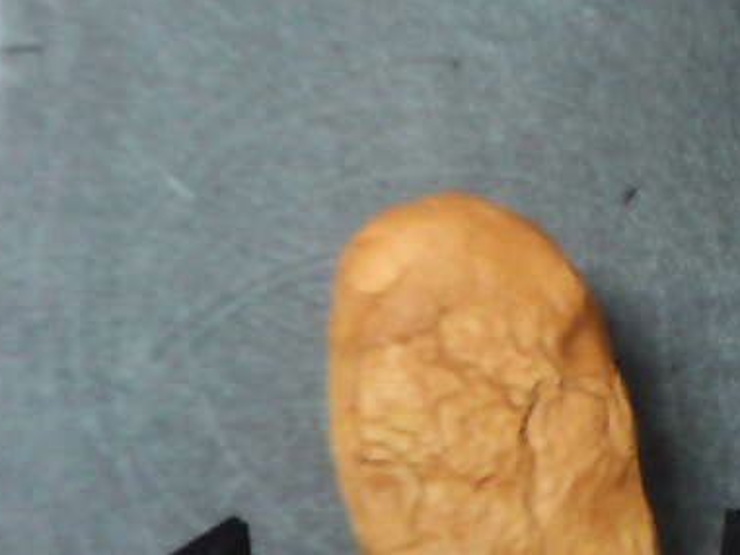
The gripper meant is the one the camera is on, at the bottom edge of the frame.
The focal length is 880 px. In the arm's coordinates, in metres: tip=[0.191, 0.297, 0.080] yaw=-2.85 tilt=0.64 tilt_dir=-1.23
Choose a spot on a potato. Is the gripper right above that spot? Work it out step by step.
Potato: pixel (493, 472)
Where the gripper would land: (492, 547)
Error right in the image ≈ 0.000 m
Error up in the image ≈ 0.010 m
Image right, in the arm's axes = (cos(yaw), sin(yaw)) = (cos(-2.85), sin(-2.85)) = (-0.958, -0.287)
Image up, in the arm's axes = (-sin(yaw), cos(yaw)) = (0.287, -0.958)
Move = error right · image right + error up · image up = 0.000 · (-0.958, -0.287) + 0.010 · (0.287, -0.958) = (0.003, -0.010) m
Goal = tip + move = (0.191, 0.297) + (0.003, -0.010) = (0.194, 0.287) m
Distance to move = √(0.003² + (-0.010)²) = 0.010 m
Lined up (within 0.02 m)? 0.010 < 0.02, so yes
